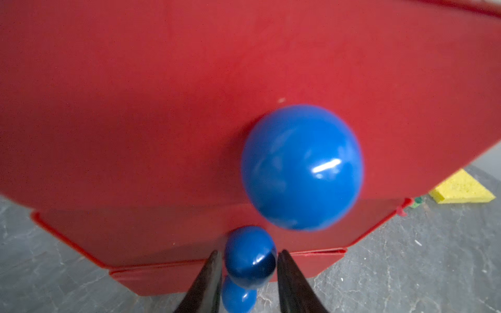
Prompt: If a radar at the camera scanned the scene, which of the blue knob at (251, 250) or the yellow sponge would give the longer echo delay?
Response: The yellow sponge.

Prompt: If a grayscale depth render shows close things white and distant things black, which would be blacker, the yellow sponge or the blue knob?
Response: The yellow sponge.

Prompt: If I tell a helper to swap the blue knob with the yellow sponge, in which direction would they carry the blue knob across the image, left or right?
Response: Right.

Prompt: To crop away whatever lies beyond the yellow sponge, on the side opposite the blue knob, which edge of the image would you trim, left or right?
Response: Right.

